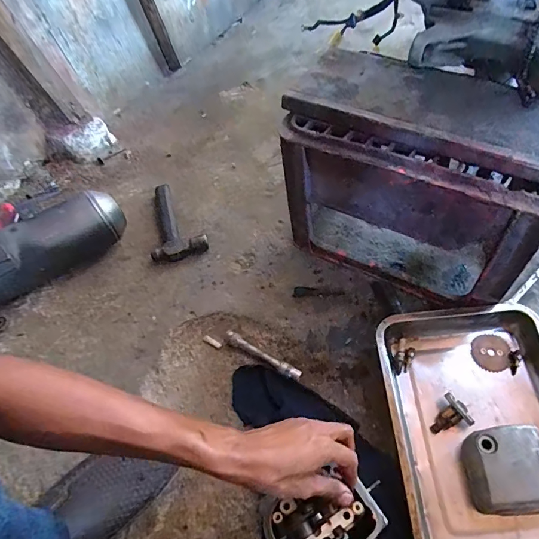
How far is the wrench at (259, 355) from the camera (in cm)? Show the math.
Edges: (225, 334), (301, 377)
Real span across the view ≈ 14.6 cm
Span in pixels = √((301 − 225)² + (377 − 334)²) = 87 px
Focal length ≈ 380 px
Depth = focal length × real span ÷ span in pixels = 380 × 14.6 ÷ 87 = 63.8 cm
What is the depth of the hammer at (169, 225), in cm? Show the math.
Edges: (165, 184), (165, 262)
Real span across the view ≈ 16.5 cm
Span in pixels = 262 − 184 = 78 px
Depth = focal length × real span ÷ span in pixels = 380 × 16.5 ÷ 78 = 80.4 cm
